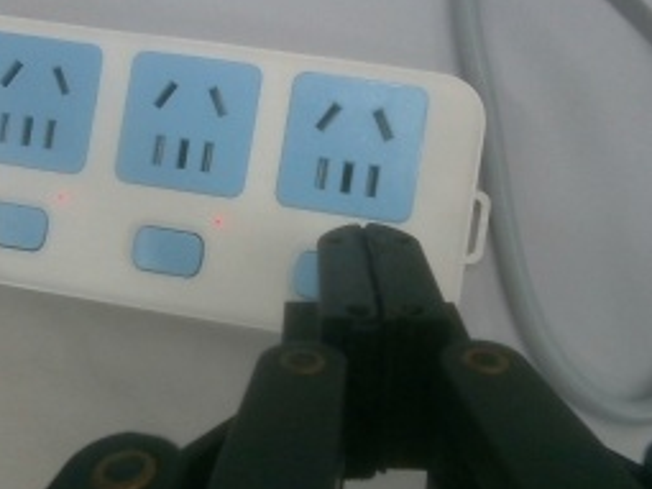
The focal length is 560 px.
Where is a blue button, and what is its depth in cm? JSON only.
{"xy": [170, 249], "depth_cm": 14.1}
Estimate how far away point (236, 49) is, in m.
0.142
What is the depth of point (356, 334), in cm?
8.0
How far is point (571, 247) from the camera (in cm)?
16.3
